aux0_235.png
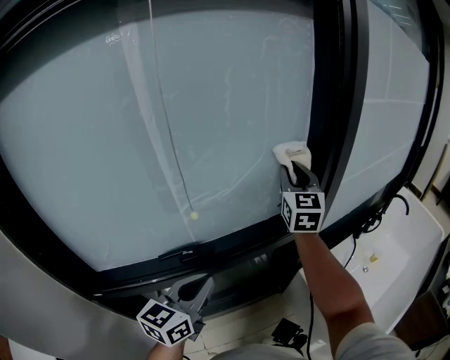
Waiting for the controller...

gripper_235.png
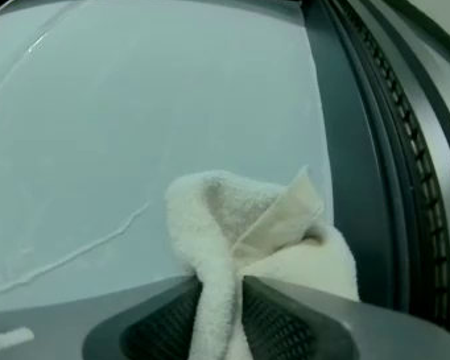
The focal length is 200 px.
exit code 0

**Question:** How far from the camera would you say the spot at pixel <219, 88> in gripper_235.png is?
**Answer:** 188 mm.

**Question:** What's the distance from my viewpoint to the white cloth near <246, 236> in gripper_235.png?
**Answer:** 118 mm.

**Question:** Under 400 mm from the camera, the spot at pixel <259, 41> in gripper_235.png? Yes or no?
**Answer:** Yes.

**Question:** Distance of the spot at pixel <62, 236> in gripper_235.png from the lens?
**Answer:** 117 mm.

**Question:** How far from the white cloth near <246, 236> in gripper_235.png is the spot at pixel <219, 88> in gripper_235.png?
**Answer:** 145 mm.

